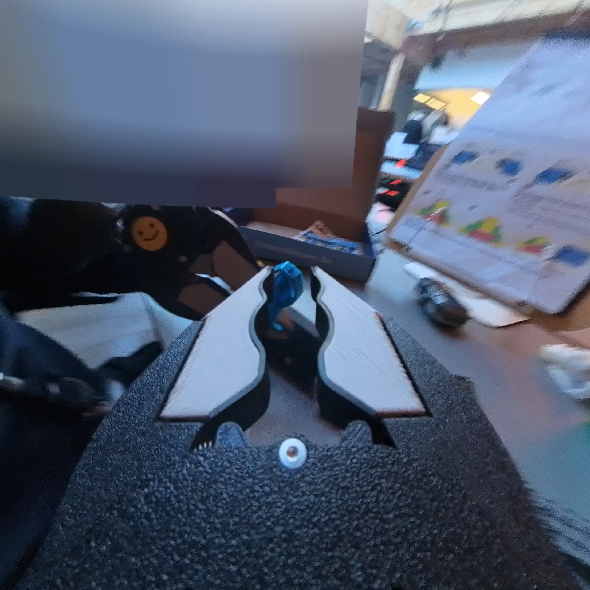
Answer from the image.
How far apart, point to point, are the spot at pixel (512, 176) and the spot at pixel (332, 286)?
Options: 0.340 meters | 0.239 meters | 0.484 meters
0.484 meters

What depth does the camera see the spot at pixel (472, 31) at?
Options: 4.737 meters | 3.103 meters
4.737 meters

Depth order question: does the spot at pixel (305, 450) come after the spot at pixel (239, 347) going away from the camera?
Options: Yes | No
No

From this vantage point, how far off is the spot at pixel (512, 176)?
Options: 0.405 meters | 0.874 meters
0.405 meters

For this image, determine the depth of the spot at pixel (332, 286).
Options: 0.056 meters | 0.116 meters
0.116 meters

